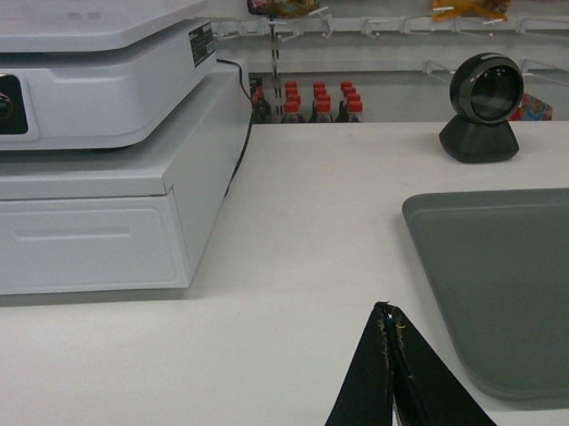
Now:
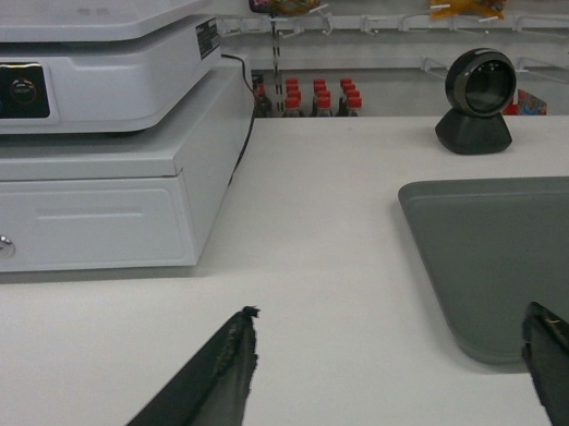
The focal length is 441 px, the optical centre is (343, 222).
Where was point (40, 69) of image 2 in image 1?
[18, 81]
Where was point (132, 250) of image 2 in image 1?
[120, 272]
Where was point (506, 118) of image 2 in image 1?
[512, 125]
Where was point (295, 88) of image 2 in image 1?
[295, 92]
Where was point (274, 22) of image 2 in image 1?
[272, 24]
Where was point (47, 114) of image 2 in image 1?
[25, 130]
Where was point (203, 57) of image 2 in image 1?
[196, 64]
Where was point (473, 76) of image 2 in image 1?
[479, 82]
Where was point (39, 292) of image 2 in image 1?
[21, 317]
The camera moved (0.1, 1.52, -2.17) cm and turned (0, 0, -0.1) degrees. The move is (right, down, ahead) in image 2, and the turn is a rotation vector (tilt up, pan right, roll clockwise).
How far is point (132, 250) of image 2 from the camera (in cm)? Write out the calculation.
Match in image 1: (120, 272)
Lens distortion: small
Corrected for the turn = (120, 272) rotated by (0, 0, 0.1) degrees = (120, 272)
Parallax in y = 272 − 250 = 22 px
Pixels from centre = 272 − 222 = 50 px
Depth = (focal length × move down − pixels from centre × move ahead) ÷ parallax = (441 × 1.52 − 50 × (-2.17)) ÷ 22 = (670.32 − (-108.5)) ÷ 22 = 778.82 ÷ 22 = 35.4 cm
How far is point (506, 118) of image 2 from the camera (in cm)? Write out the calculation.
Match in image 1: (512, 125)
Lens distortion: small
Corrected for the turn = (512, 125) rotated by (0, 0, 0.1) degrees = (512, 125)
Parallax in y = 125 − 118 = 7 px, too small to triangulate
Depth ≈ 75.3 cm
